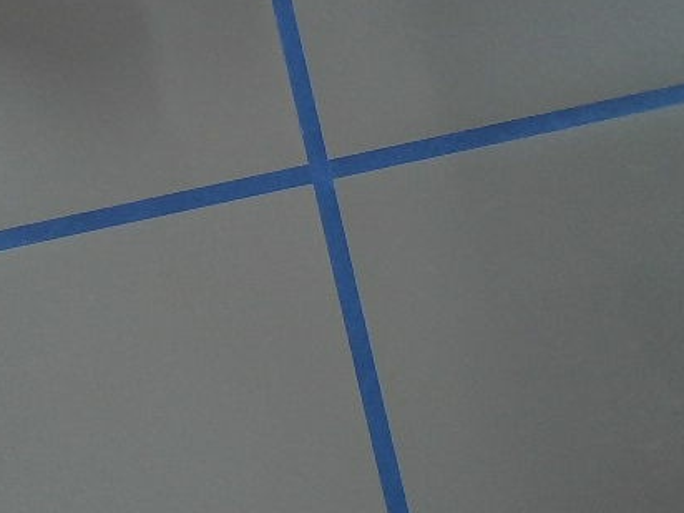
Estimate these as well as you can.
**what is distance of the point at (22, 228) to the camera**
14.6 inches

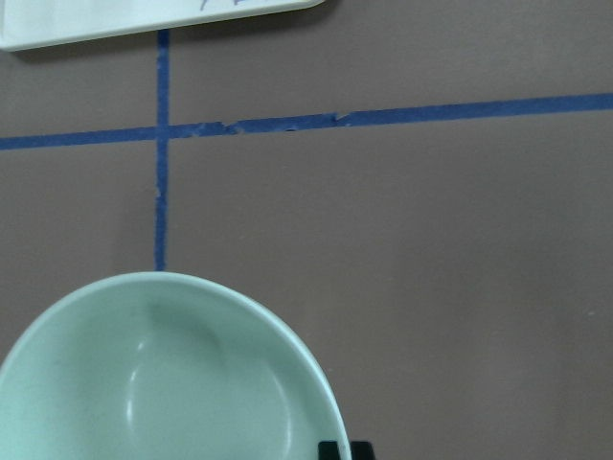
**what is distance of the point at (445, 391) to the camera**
10.7 inches

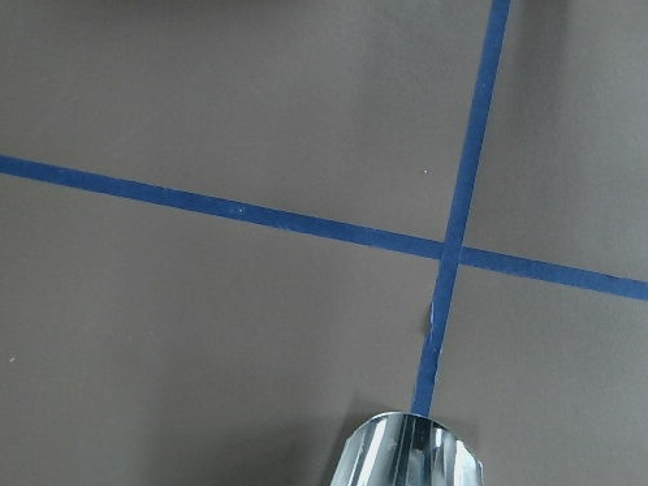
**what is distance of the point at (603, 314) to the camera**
12.6 inches

